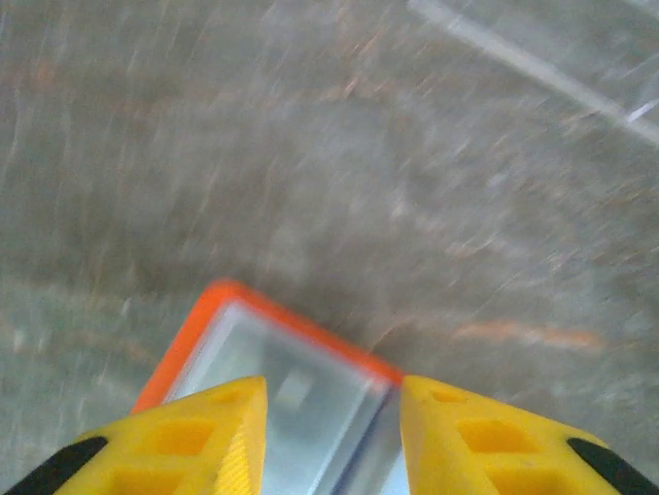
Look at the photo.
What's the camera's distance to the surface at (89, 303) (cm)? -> 14.8 cm
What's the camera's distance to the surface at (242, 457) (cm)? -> 7.2 cm
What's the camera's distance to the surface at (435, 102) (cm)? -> 15.9 cm
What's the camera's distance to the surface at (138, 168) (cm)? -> 15.4 cm
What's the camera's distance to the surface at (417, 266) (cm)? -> 15.1 cm
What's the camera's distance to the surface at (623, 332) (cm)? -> 14.9 cm
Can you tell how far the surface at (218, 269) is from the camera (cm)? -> 15.0 cm
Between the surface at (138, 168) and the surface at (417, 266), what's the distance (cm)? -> 11.3 cm
